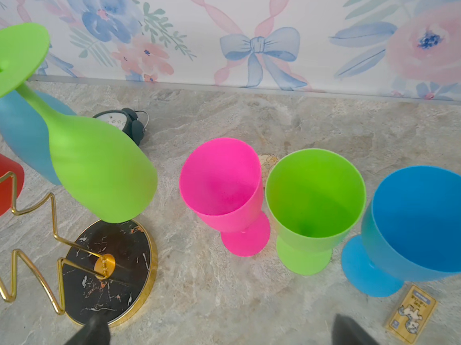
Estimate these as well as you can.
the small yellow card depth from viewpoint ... 0.30 meters
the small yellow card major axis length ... 0.06 meters
